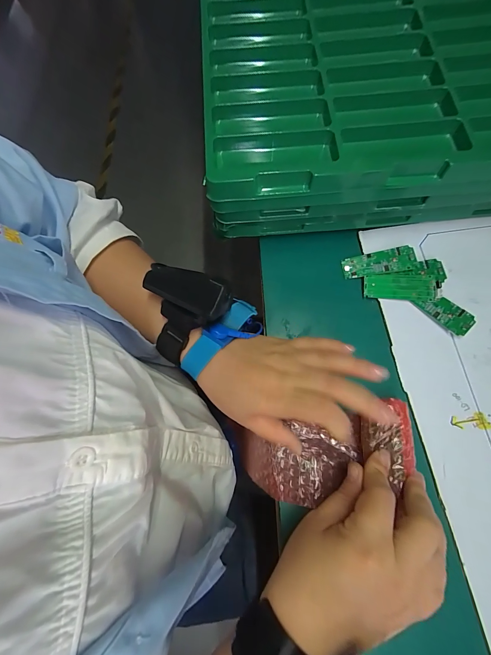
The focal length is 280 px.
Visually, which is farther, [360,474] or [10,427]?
[360,474]

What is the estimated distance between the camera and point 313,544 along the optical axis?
19.4 centimetres

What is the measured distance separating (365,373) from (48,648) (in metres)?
0.219

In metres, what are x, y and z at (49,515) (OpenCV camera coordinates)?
(-0.088, 0.085, 0.128)

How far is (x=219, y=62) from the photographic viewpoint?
309mm

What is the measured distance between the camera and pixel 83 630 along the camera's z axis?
4.74 inches

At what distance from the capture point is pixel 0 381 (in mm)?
118

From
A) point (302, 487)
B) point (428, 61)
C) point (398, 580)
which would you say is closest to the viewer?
point (398, 580)

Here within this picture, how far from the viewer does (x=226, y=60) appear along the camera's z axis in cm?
30.9

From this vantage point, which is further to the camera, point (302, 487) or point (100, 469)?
point (302, 487)

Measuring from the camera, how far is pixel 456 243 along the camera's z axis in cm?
31.3

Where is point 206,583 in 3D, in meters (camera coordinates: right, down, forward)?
(-0.053, 0.342, 0.378)

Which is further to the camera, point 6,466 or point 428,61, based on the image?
point 428,61

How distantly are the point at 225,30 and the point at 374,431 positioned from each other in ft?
1.474

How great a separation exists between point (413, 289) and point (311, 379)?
0.164 metres

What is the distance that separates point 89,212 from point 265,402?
0.234 m

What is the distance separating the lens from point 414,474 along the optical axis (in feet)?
0.728

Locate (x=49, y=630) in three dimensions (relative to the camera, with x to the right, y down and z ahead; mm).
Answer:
(-75, 116, 109)

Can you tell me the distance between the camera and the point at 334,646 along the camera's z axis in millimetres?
173

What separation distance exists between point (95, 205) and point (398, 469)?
34.7 cm

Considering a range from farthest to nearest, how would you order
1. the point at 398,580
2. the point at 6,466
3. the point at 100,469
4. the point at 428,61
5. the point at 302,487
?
1. the point at 428,61
2. the point at 302,487
3. the point at 398,580
4. the point at 100,469
5. the point at 6,466

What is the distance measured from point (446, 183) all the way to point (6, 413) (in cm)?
35.7

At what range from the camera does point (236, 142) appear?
27.0 cm
